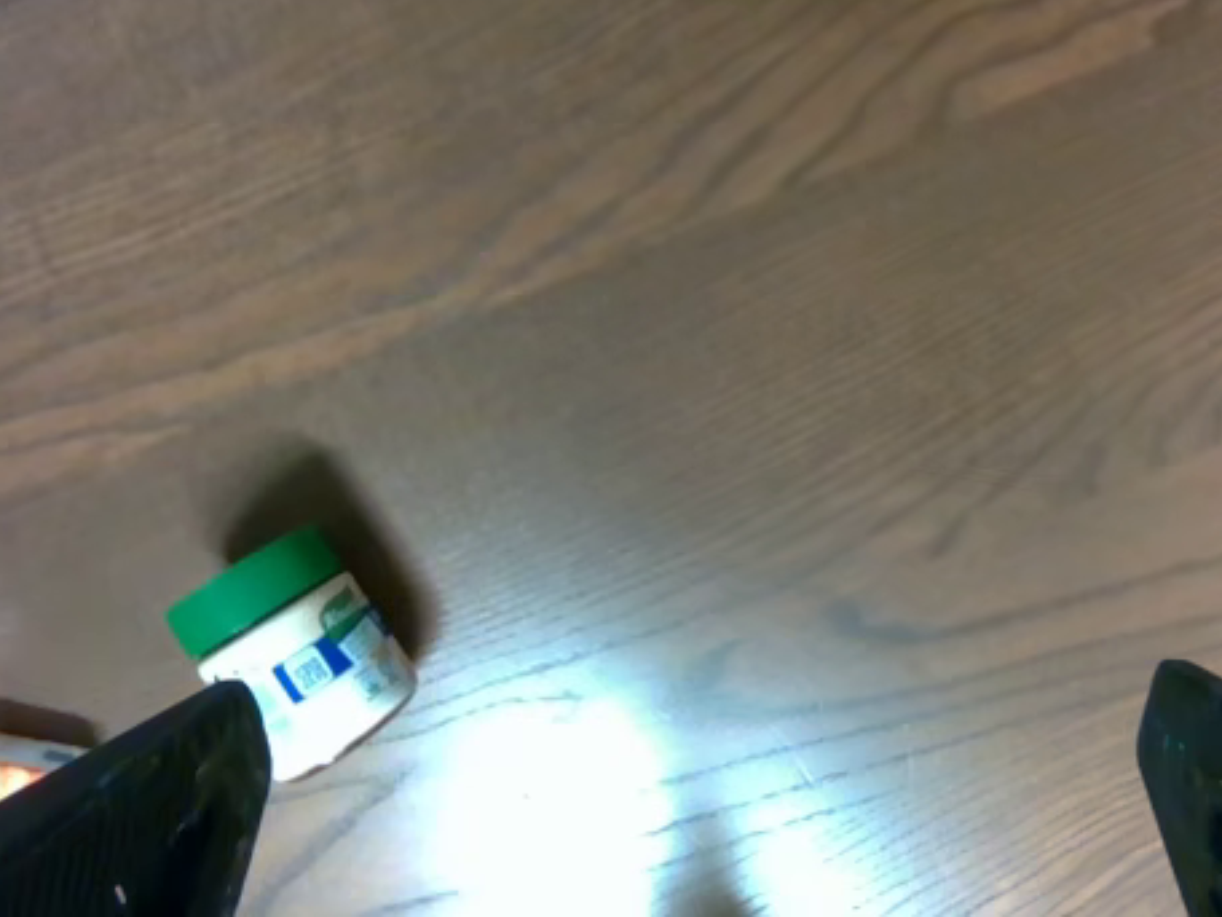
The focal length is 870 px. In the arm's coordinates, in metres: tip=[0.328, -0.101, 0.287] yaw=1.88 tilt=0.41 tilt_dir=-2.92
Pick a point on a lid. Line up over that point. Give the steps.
Lid: pixel (285, 569)
Spot straight below the gripper: (664, 493)
Error right in the picture ≈ -0.150 m
Error up in the picture ≈ -0.026 m
Picture right, in the arm's axes = (cos(yaw), sin(yaw)) = (cos(1.88), sin(1.88)) = (-0.304, 0.953)
Picture up, in the arm's axes = (-sin(yaw), cos(yaw)) = (-0.953, -0.304)
Move = error right × picture right + error up × picture up = -0.150 × (-0.304, 0.953) + (-0.026) × (-0.953, -0.304) = (0.070, -0.135) m
Target = tip + move = (0.328, -0.101) + (0.070, -0.135) = (0.398, -0.236) m
Length of the move = √(0.070² + (-0.135)²) = 0.152 m
Lined up to begin with (within 0.02 m)? 0.152 ≥ 0.02, so no
